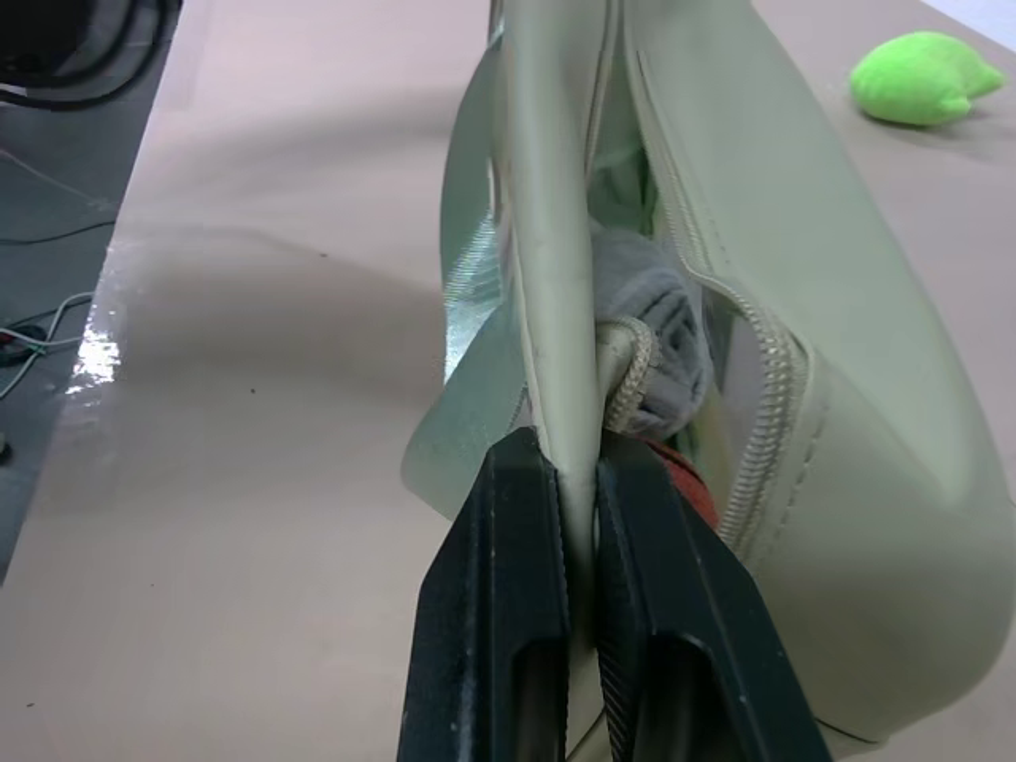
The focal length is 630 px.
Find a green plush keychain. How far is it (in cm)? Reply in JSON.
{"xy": [923, 78], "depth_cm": 44.3}
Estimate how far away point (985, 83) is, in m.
0.462
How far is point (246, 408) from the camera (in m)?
0.263
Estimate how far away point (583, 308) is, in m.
0.086
